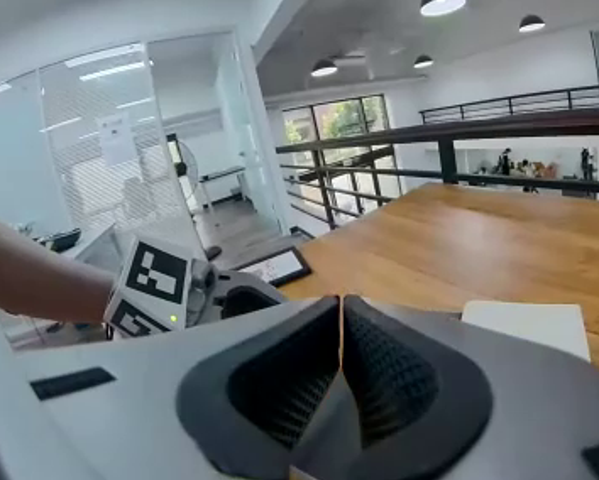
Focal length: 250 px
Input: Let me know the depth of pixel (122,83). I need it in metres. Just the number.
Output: 1.91
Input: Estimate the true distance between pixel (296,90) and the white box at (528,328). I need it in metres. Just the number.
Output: 5.82
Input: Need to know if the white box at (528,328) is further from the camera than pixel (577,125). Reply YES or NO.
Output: NO
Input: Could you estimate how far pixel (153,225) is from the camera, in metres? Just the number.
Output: 2.40
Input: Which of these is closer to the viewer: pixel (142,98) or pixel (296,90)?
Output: pixel (142,98)
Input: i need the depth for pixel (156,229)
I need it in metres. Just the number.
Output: 2.42
